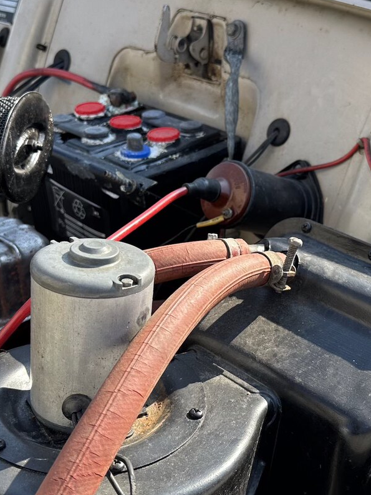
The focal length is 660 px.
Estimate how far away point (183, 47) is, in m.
0.795
